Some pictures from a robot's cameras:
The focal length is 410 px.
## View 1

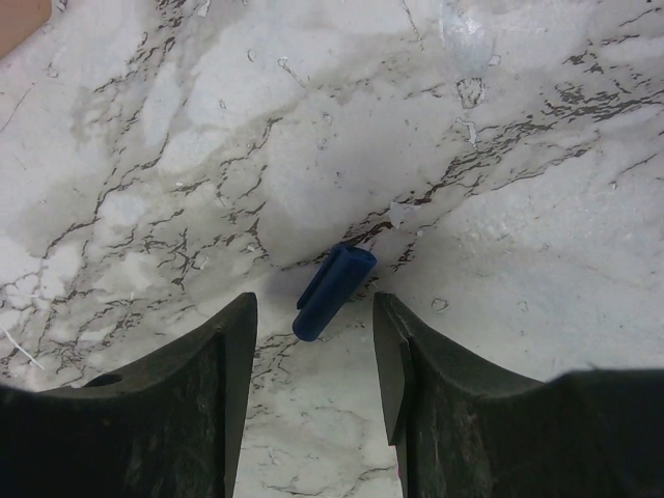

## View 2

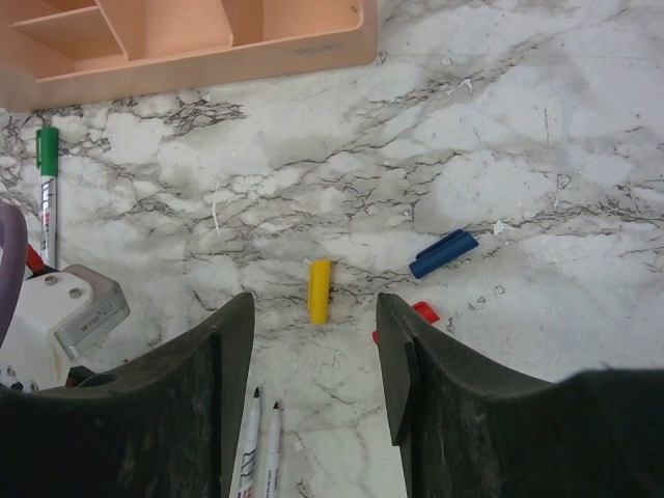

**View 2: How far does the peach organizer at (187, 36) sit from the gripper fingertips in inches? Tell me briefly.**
9 inches.

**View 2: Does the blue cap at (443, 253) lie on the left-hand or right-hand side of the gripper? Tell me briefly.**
Right for the blue cap at (443, 253).

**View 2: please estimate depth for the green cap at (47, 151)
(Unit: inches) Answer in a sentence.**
It's roughly 13 inches from the lens.

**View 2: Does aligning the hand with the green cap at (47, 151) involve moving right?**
Nope

